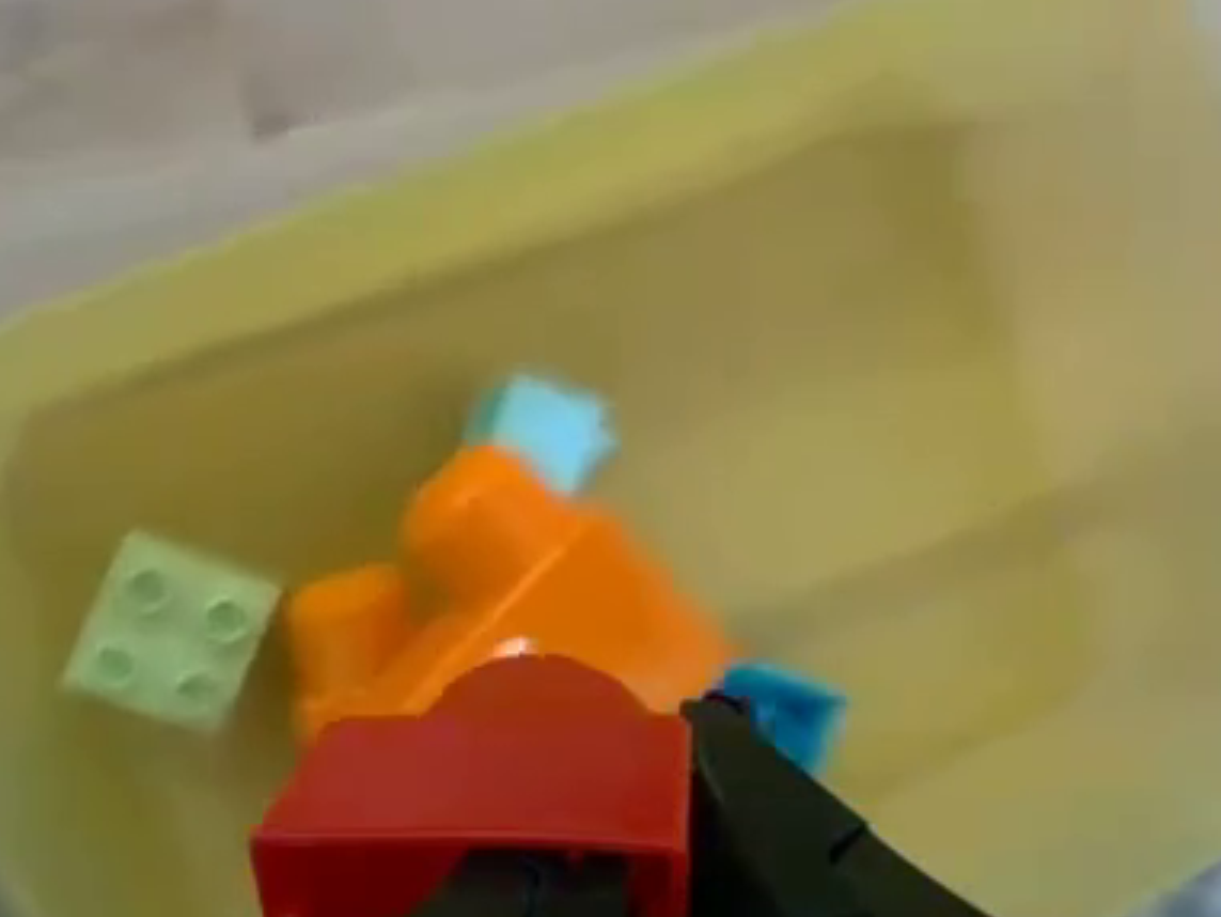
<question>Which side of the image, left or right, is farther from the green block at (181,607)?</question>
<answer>Right</answer>
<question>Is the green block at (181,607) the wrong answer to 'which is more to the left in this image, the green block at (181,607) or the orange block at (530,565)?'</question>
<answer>No</answer>
